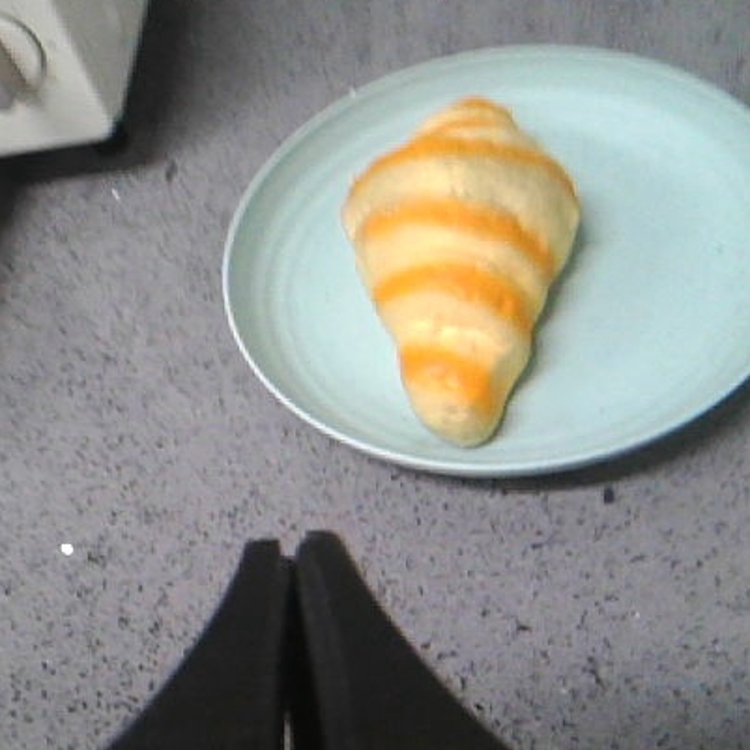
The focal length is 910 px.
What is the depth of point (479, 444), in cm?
29.5
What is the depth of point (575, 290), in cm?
32.7
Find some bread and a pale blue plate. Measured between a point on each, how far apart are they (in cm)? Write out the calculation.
Bread: pixel (462, 255), depth ≈ 30.0 cm
Pale blue plate: pixel (670, 302), depth ≈ 31.5 cm
Gap in the image plane ≈ 7.5 cm
Depth gap = 31.5 − 30.0 = 1.5 cm
Total distance = √(gap in the image plane² + depth gap²) = √(7.5² + 1.5²) = 7.6 cm
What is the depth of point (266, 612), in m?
0.092
